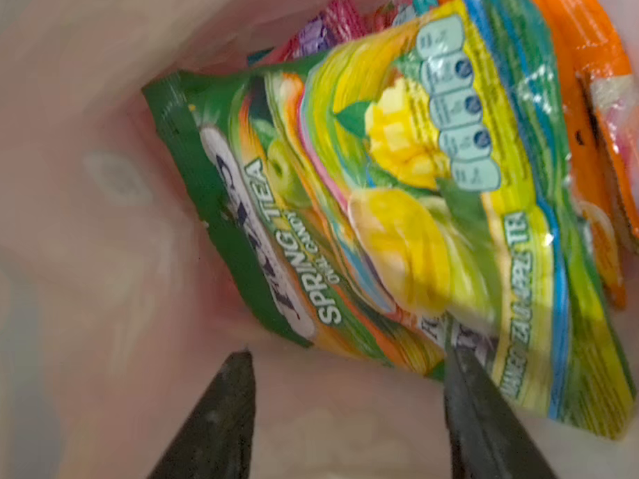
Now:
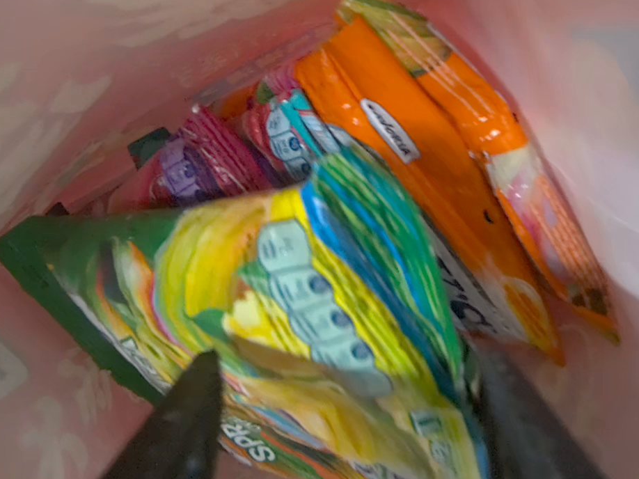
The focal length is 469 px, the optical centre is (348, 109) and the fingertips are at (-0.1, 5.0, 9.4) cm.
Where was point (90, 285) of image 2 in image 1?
[233, 112]
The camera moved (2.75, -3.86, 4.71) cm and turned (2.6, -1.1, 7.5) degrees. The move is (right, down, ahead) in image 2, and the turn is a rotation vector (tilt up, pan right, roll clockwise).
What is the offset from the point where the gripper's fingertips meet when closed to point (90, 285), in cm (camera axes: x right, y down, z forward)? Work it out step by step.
Match in image 1: (233, 112)
Lens distortion: small, but non-square pixels can throw off triangulation
Depth by eye ≈ 15.1 cm
Right of the camera ≈ -8.2 cm
Down from the camera ≈ 5.3 cm
From the fingertips = (right, down, depth) - fingertips = (-8.2, 5.3, 15.1) - (-0.1, 5.0, 9.4) = (-8.1, 0.3, 5.7) cm
Would closing now pinch that exact spot? no
